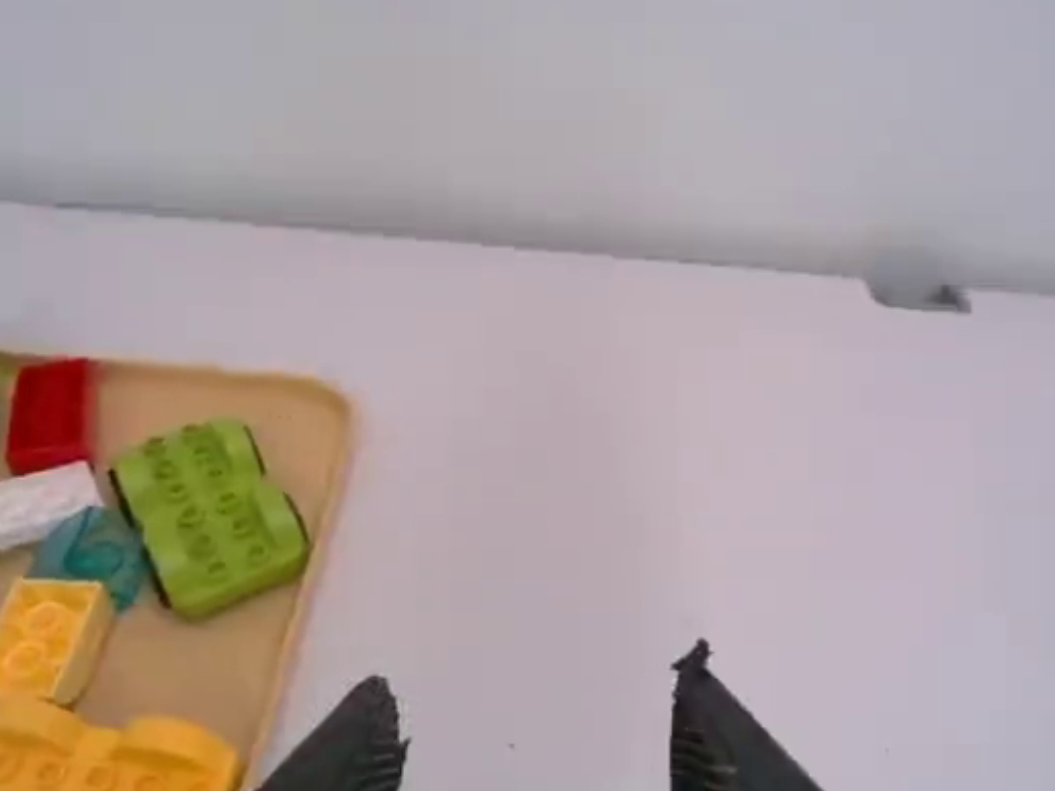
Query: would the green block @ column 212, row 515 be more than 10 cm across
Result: No
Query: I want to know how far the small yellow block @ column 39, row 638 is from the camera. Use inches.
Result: I'd say 11.5 in.
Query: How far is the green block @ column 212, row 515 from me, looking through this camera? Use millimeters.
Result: Looks like 341 mm.
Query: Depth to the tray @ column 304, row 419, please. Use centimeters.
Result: Approximately 41.2 cm.
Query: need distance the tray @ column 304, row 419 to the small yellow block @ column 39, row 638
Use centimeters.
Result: roughly 15.9 cm
